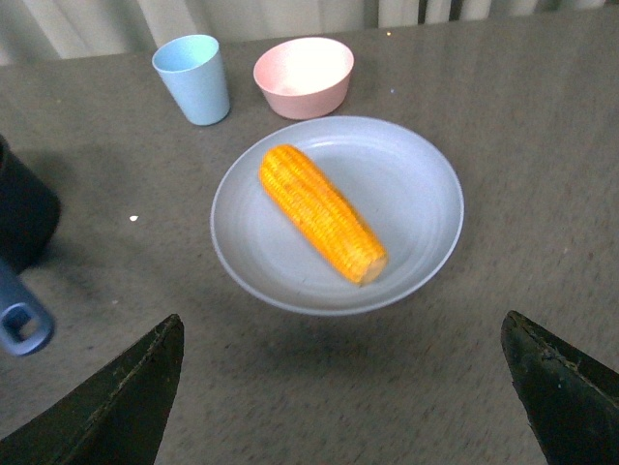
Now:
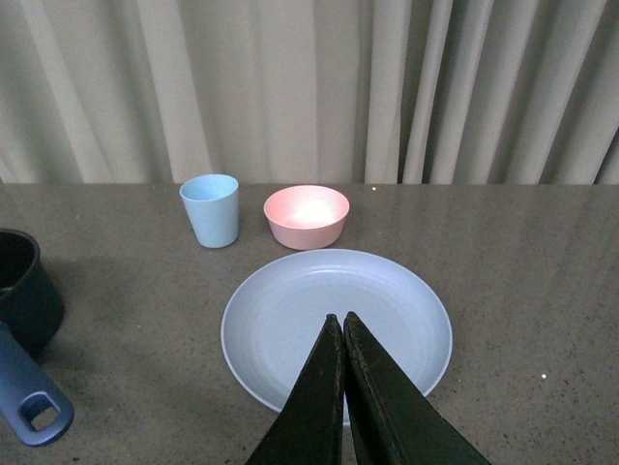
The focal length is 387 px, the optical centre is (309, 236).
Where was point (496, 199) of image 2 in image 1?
[542, 33]
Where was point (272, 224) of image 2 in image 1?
[264, 92]
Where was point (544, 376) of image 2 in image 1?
[566, 250]
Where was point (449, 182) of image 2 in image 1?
[484, 16]
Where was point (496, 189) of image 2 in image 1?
[544, 20]
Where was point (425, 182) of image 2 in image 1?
[453, 19]
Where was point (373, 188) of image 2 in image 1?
[388, 33]
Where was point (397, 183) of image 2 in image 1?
[418, 23]
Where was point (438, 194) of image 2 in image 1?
[468, 33]
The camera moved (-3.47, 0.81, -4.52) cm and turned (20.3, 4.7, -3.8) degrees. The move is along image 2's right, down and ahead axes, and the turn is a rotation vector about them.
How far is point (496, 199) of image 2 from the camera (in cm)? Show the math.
Match in image 1: (542, 33)
Lens distortion: small
With the camera's turn undone = (542, 33) rotated by (-20.3, -4.7, 3.8) degrees = (487, 203)
Parallax in x = 487 − 496 = -9 px, too small to triangulate
Depth by eye ≈ 65.3 cm
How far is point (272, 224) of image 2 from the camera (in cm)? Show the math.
Match in image 1: (264, 92)
Lens distortion: small
With the camera's turn undone = (264, 92) rotated by (-20.3, -4.7, 3.8) degrees = (240, 231)
Parallax in x = 240 − 272 = -32 px
Pixels from centre = 240 − 309 = -69 px
Depth = (focal length × move right − pixels from centre × move ahead) ÷ parallax = (387 × (-3.47) − (-69) × (-4.52)) ÷ (-32) = (-1342.89 − 311.88) ÷ (-32) = -1654.77 ÷ (-32) = 51.7 cm
